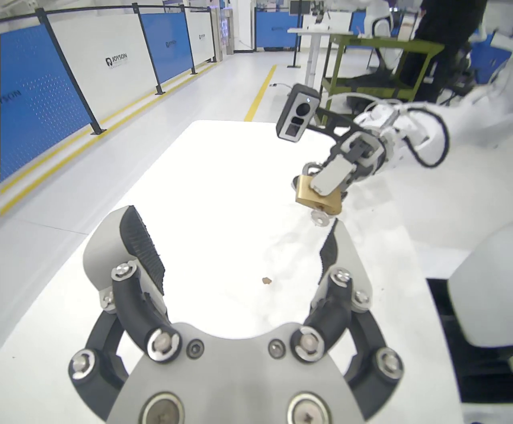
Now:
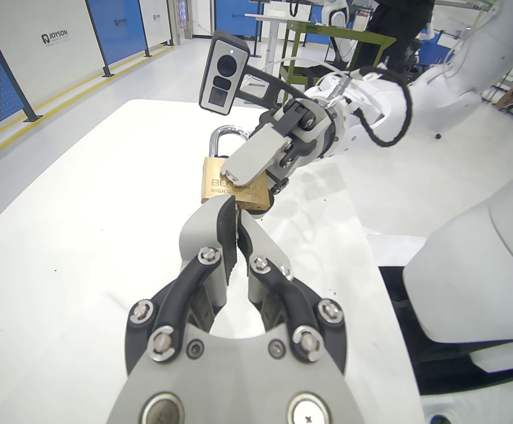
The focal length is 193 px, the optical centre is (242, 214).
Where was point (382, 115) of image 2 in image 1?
[427, 137]
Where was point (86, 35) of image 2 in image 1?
[142, 57]
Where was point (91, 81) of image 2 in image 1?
[145, 98]
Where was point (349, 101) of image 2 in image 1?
[398, 130]
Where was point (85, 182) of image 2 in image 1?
[172, 191]
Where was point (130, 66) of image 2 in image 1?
[179, 83]
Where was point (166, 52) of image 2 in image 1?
[210, 69]
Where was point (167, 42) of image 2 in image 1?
[211, 59]
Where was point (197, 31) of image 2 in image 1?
[238, 47]
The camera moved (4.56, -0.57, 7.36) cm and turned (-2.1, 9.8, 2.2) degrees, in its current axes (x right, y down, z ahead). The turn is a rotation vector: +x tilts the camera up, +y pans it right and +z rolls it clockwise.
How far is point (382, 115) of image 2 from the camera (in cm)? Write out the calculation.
In image 1: (427, 137)
Lens distortion: too large to triangulate
Depth by eye ≈ 26.7 cm
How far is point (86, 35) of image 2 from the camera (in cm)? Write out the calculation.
In image 1: (142, 57)
Lens distortion: too large to triangulate
Depth by eye ≈ 217.5 cm
